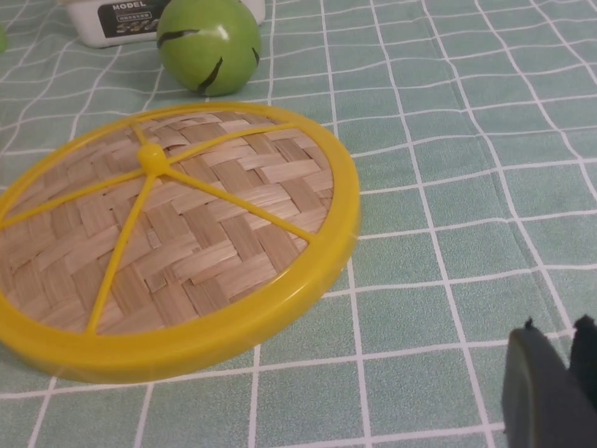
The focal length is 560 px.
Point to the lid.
(175, 236)

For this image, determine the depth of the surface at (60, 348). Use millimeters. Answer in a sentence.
Looking through the camera, the surface at (60, 348) is about 263 mm away.

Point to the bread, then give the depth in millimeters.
I can't spot any bread.

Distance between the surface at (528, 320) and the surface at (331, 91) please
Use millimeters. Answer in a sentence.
The vector from the surface at (528, 320) to the surface at (331, 91) has a length of 249 mm.

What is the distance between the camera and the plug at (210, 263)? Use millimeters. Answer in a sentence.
There isn't a plug in this view.

